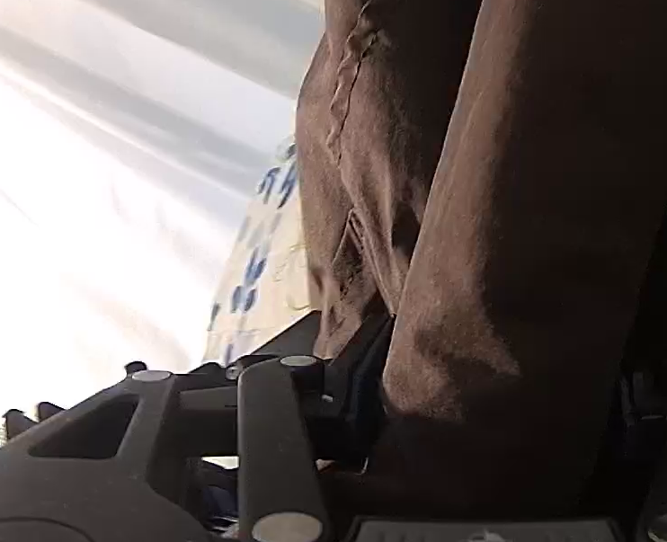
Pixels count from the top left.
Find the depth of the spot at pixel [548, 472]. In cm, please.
8.2 cm
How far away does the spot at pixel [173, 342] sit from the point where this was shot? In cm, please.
103.7 cm
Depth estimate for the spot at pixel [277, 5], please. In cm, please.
60.5 cm
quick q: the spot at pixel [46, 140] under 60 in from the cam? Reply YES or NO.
YES
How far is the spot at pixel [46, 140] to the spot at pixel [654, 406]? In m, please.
0.969 m
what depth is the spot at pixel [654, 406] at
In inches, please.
3.2 in
